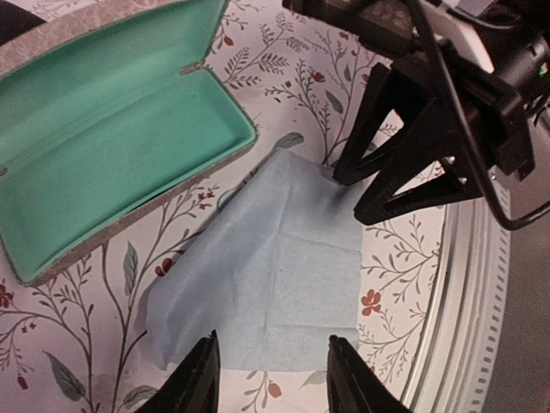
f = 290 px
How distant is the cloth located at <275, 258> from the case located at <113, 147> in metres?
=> 0.118
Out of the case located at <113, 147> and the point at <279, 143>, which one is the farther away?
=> point at <279, 143>
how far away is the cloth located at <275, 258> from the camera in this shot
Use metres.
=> 0.172
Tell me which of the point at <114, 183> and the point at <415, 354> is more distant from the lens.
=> point at <415, 354>
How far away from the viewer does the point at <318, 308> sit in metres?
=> 0.171
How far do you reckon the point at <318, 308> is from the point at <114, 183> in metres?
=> 0.142
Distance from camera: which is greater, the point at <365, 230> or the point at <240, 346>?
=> point at <365, 230>
